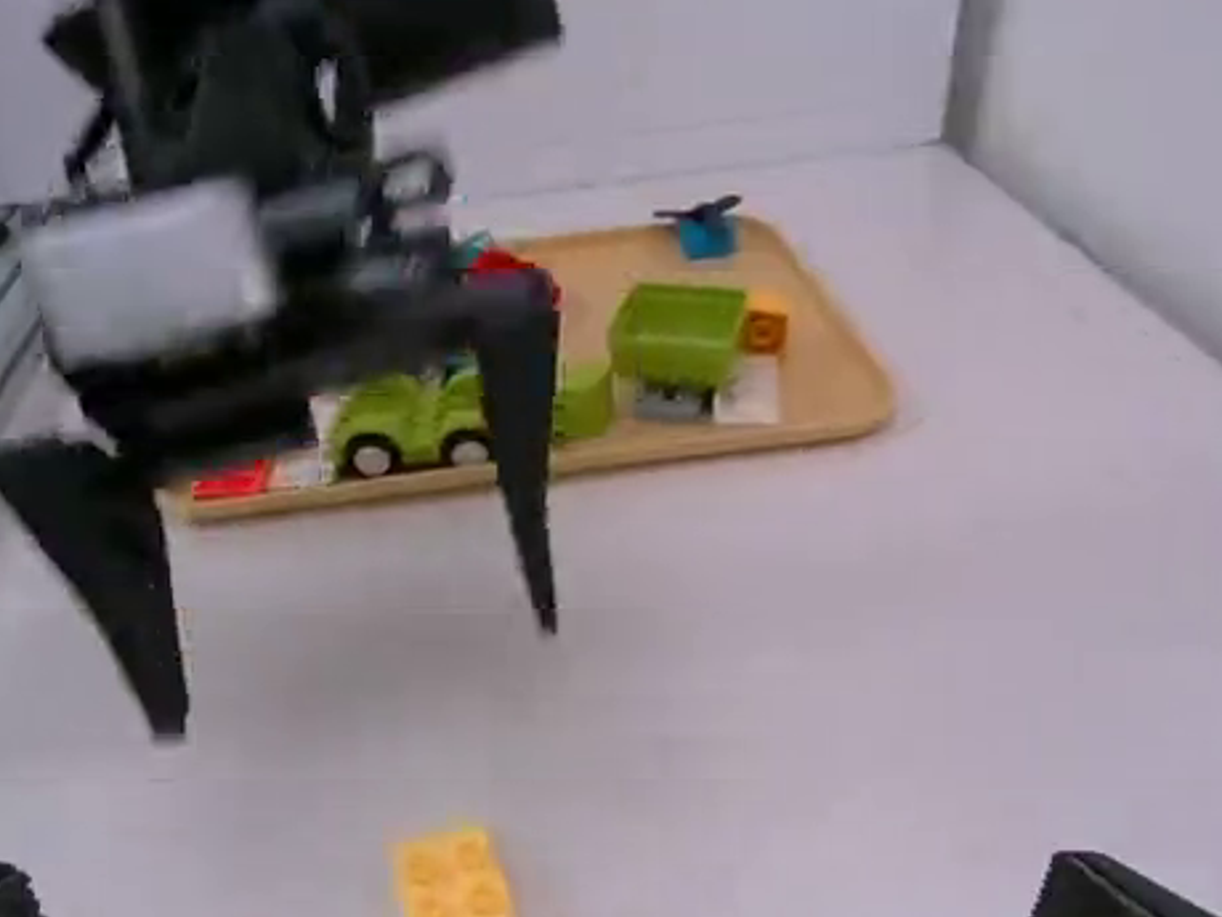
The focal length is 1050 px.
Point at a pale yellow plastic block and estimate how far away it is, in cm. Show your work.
Position in the image: (452, 883)
Opposite edges: (404, 913), (509, 885)
Span in the image = √((509 − 404)² + (913 − 885)²) = 109 px
Physical span ≈ 3.2 cm
Depth = focal length × physical span ÷ span in the image = 1050 × 3.2 ÷ 109 = 30.8 cm
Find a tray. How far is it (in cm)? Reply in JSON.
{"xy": [835, 389], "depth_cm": 54.7}
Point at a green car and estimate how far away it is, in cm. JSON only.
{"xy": [399, 423], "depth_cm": 50.8}
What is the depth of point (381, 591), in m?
0.457
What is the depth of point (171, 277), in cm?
18.8
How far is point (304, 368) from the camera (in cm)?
25.5
